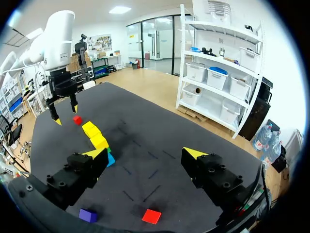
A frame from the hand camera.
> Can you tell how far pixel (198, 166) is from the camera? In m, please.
Approximately 0.066 m.
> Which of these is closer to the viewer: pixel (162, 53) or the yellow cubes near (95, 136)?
The yellow cubes near (95, 136).
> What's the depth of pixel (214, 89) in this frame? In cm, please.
Approximately 112.0 cm.
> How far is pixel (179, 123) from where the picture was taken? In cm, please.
Approximately 38.6 cm.
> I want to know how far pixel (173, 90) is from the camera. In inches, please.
Approximately 92.8 in.
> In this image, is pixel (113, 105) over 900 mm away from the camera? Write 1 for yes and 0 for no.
0
